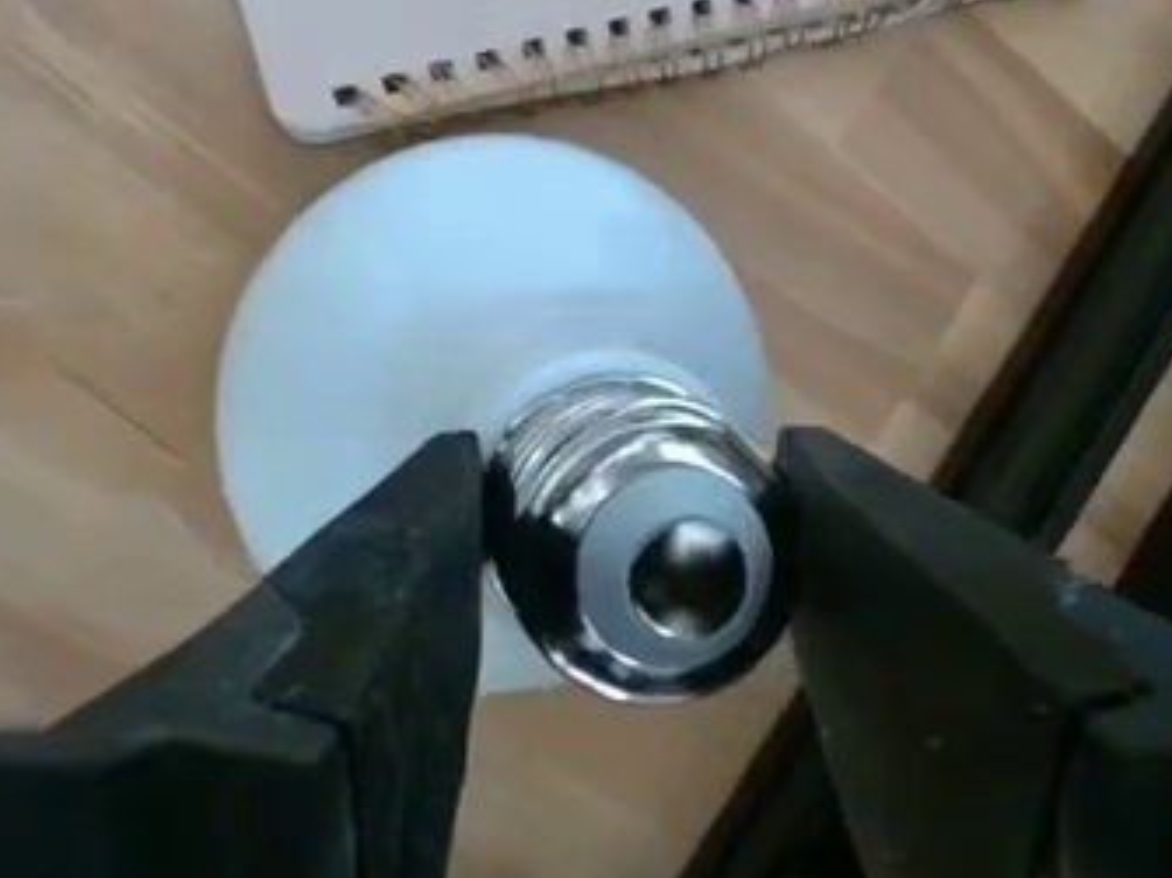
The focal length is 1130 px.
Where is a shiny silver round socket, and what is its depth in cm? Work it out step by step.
Pixel: (631, 505)
Endpoints: (616, 375), (650, 702)
Apparent span = √((650 − 616)² + (702 − 375)²) = 329 px
Real span ≈ 2.9 cm
Depth = focal length × real span ÷ apparent span = 1130 × 2.9 ÷ 329 = 10.0 cm
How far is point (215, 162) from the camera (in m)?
0.182
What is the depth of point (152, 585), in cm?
18.6
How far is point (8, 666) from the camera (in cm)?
18.1
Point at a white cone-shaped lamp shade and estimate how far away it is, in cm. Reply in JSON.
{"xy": [491, 271], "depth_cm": 14.4}
